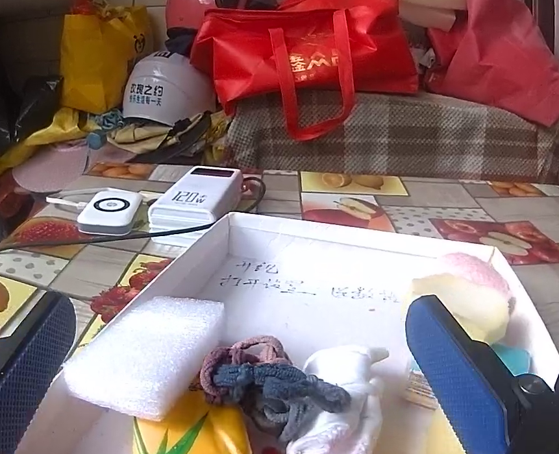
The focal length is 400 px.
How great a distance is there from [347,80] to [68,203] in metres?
0.462

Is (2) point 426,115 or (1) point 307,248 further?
(2) point 426,115

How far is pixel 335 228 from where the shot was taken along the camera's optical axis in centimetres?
33.2

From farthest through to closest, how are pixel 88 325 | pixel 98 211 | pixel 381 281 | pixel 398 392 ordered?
1. pixel 98 211
2. pixel 381 281
3. pixel 88 325
4. pixel 398 392

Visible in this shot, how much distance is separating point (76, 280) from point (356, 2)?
2.132 ft

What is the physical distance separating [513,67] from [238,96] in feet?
1.719

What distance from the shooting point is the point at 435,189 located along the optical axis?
577mm

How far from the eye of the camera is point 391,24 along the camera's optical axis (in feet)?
2.119

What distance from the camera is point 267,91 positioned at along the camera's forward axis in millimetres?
654

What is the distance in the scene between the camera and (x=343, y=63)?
24.31 inches

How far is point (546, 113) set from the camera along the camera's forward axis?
61.4 cm

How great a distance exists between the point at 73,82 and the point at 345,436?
85.1cm

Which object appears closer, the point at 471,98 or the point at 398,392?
the point at 398,392

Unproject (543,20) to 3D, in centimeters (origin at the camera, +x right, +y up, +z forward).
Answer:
(66.5, 47.6, 72.4)

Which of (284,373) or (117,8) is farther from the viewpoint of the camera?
(117,8)

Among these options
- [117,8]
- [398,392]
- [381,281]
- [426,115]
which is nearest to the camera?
[398,392]

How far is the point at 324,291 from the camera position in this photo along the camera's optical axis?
31.8 cm

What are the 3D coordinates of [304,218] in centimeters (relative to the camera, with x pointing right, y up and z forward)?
(2.8, 1.0, 46.0)

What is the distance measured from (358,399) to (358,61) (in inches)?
23.09

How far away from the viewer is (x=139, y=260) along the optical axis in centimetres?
34.2

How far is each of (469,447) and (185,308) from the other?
0.556 feet

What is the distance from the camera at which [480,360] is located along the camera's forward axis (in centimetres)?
8.0

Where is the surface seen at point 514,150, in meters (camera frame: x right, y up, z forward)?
(0.456, 0.134, 0.665)
